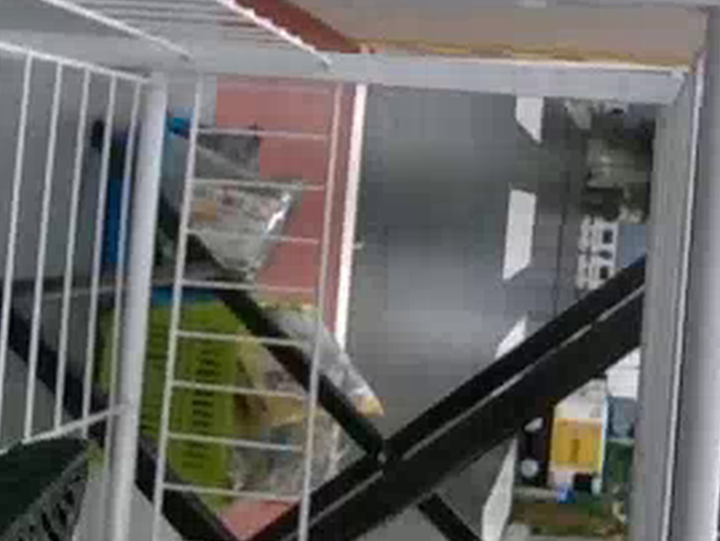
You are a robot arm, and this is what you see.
The camera depth at the surface at (354,502) is 72.2 centimeters.
The picture puts the surface at (351,60) at a depth of 54.1 centimeters.
The range from the camera to the surface at (686,539) is 27.0 centimeters.
The actual distance between the surface at (354,502) and the surface at (346,65) is close to 31.6 centimeters.
The depth of the surface at (346,65) is 54.0 centimeters.
